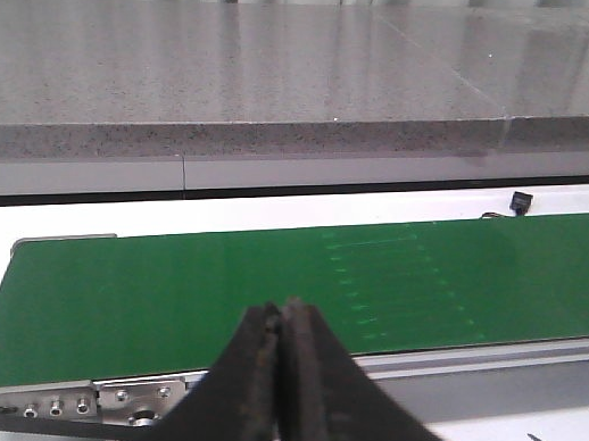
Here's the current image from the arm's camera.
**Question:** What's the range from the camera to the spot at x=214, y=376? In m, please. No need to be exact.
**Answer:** 0.09 meters

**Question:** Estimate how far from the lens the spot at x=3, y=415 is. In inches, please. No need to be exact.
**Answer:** 12 inches

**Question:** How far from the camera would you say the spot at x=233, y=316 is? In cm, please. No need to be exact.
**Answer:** 38 centimeters

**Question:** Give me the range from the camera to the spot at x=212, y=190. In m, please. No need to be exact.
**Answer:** 0.65 meters

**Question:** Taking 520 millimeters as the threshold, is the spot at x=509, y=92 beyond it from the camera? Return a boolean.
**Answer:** true

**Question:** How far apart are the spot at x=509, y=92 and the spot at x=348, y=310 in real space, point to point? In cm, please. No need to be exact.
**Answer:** 48 centimeters

